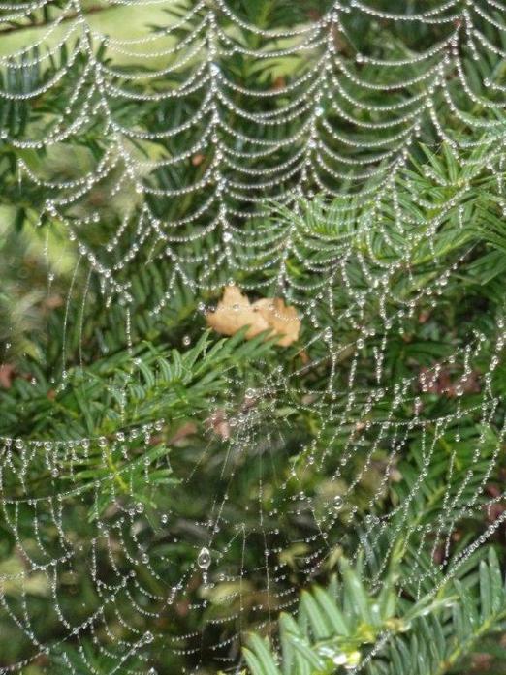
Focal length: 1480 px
The depth of the brown plant debris at pixel x=254, y=317 is 26.7 in.
End to end, the brown plant debris at pixel x=254, y=317 spans about 1.7 in.
